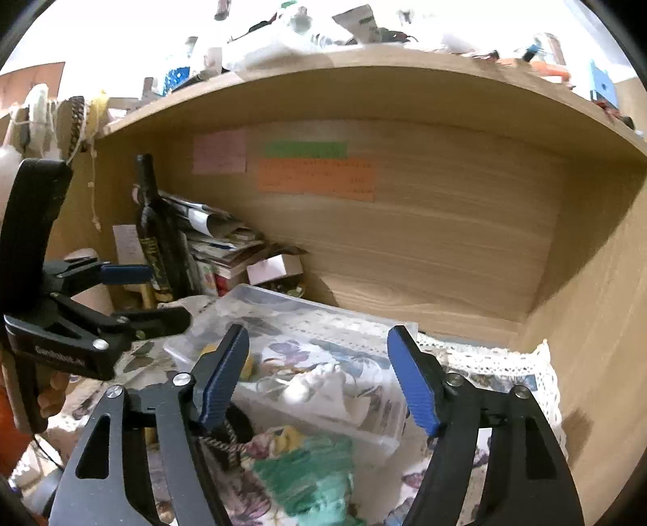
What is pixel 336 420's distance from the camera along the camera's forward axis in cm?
19.6

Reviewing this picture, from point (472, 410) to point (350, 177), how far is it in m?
0.36

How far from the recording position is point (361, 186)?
36.9 centimetres

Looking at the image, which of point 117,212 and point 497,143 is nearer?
point 497,143

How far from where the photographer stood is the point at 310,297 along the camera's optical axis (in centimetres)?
47.9

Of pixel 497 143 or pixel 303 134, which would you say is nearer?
pixel 497 143

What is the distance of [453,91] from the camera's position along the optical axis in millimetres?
143

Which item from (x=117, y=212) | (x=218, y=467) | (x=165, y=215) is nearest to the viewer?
(x=218, y=467)

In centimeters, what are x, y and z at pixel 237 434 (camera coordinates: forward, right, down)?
(18.7, -7.6, 15.5)

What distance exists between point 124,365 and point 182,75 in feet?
1.34

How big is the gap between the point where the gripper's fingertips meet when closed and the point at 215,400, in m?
0.07

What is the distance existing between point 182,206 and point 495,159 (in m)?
0.49

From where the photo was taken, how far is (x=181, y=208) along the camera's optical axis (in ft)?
1.15

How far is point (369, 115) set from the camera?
0.30 meters

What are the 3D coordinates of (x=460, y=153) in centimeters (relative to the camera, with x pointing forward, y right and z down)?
(29.0, 20.7, -16.8)

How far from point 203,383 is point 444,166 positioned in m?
0.38

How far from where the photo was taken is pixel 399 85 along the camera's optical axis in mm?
156

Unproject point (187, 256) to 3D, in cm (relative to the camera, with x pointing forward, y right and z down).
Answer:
(37.8, -22.0, -2.0)

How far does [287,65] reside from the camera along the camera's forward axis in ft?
0.46

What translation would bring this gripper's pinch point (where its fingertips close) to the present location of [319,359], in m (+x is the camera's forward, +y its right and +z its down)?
(0.200, 0.001, 0.089)

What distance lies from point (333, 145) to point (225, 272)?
0.27m

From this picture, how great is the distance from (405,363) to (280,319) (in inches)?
12.44

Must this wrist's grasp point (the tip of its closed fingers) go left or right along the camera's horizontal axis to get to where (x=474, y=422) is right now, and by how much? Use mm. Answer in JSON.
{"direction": "right", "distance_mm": 45}

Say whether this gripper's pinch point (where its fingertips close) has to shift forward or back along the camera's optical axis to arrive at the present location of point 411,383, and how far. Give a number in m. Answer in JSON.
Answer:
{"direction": "back", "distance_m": 0.047}

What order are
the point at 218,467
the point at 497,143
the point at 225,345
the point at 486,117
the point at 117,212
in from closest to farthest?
the point at 225,345 → the point at 218,467 → the point at 486,117 → the point at 497,143 → the point at 117,212

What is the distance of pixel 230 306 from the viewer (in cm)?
37.3

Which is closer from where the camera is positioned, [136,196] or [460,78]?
[460,78]
